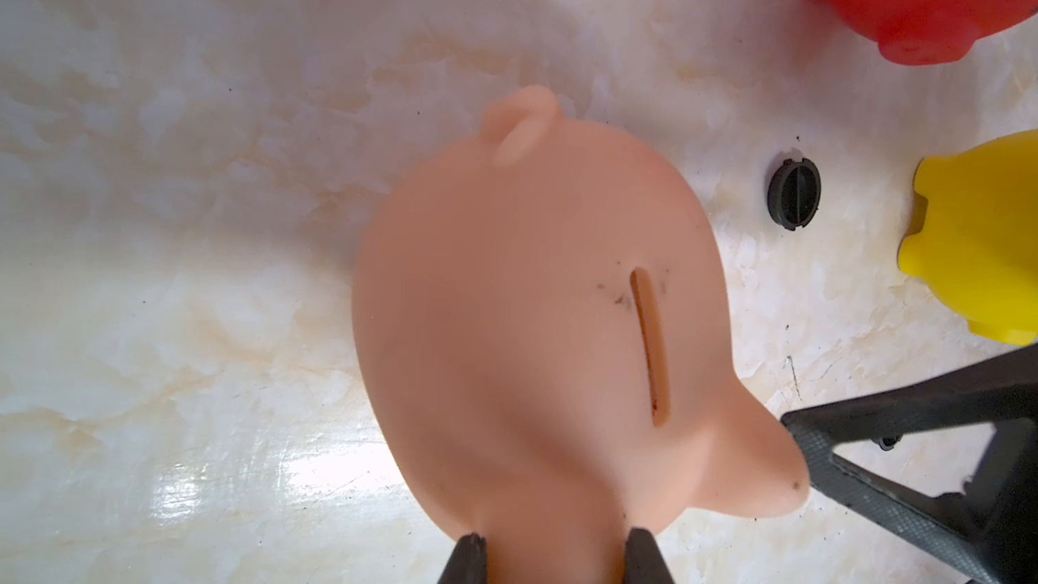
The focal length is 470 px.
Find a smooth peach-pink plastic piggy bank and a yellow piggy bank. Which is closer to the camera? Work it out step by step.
Smooth peach-pink plastic piggy bank: at (570, 416), depth ≈ 8.8 cm
Yellow piggy bank: at (1035, 250), depth ≈ 24.8 cm
Comparison: 8.8 < 24.8
Closer: smooth peach-pink plastic piggy bank
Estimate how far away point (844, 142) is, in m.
0.26
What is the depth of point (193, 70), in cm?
12.8
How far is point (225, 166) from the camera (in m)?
0.14
